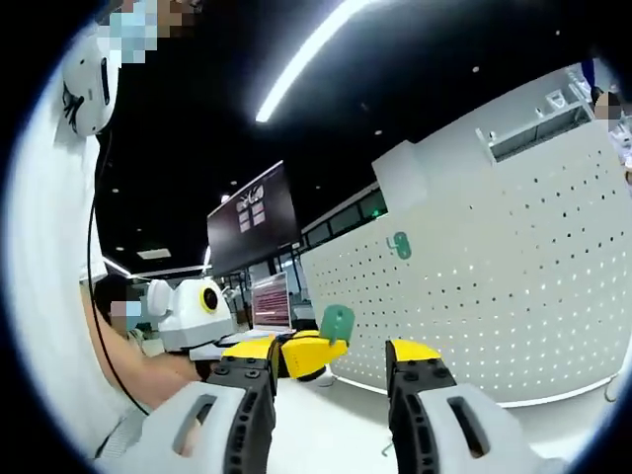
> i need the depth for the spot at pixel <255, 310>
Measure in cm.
96.8 cm
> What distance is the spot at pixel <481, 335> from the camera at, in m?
0.221 m
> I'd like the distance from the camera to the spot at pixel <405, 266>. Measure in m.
0.323 m
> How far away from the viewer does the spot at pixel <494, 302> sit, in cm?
20.8 cm
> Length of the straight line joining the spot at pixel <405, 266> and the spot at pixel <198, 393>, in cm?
32.4 cm
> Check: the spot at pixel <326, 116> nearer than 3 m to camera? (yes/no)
yes
